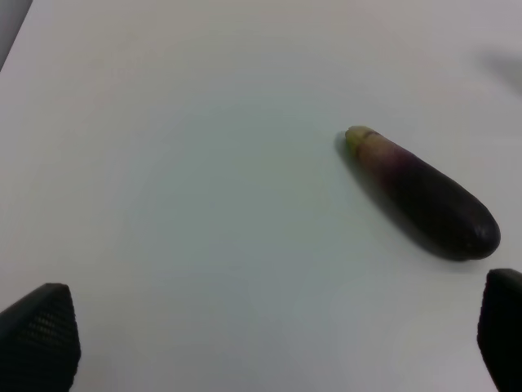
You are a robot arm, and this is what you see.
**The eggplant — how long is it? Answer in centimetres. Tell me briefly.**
close to 15.2 cm

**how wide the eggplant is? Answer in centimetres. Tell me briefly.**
Around 4.4 cm, I'd say.

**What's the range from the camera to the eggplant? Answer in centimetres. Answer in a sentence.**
It's about 39.2 cm away.

